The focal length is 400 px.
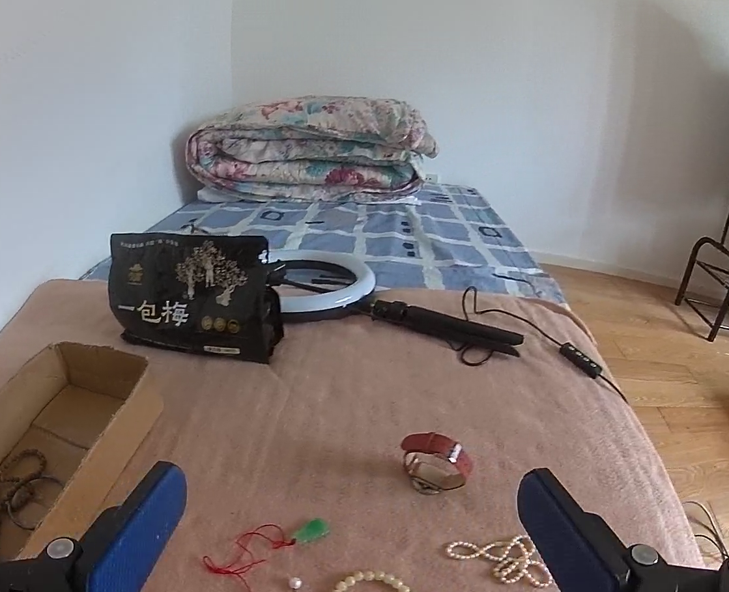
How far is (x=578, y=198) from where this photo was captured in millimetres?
1600

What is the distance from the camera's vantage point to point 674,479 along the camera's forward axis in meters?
0.664

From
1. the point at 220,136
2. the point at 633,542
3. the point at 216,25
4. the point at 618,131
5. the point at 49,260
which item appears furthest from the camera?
the point at 618,131

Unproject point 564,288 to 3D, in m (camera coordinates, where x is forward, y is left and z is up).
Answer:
(1.541, -0.838, 0.053)

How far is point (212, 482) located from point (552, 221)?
1.755 m

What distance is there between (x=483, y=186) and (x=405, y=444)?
1.514m

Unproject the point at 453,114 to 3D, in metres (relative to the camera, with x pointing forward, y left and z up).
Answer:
(1.497, -0.362, 0.750)

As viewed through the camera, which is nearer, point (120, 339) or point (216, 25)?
point (120, 339)

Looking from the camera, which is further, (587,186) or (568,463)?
(587,186)

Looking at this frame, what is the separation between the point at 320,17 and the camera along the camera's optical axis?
1329 millimetres

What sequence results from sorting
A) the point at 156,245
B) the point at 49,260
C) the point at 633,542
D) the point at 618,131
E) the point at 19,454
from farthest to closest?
the point at 618,131 > the point at 49,260 > the point at 156,245 > the point at 19,454 > the point at 633,542

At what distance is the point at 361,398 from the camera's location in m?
0.423

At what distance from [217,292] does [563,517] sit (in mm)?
443

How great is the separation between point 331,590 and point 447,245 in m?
0.787

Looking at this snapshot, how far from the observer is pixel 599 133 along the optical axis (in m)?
1.454

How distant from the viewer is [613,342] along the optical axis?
1.194 m

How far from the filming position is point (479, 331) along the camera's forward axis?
0.516 m

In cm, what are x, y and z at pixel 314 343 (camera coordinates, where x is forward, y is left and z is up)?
(51.1, 6.4, -6.1)

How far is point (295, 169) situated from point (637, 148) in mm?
1519

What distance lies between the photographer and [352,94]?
1.485m

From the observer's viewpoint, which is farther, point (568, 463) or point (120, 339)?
point (120, 339)

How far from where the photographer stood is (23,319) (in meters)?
0.516

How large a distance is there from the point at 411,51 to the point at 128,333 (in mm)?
1465
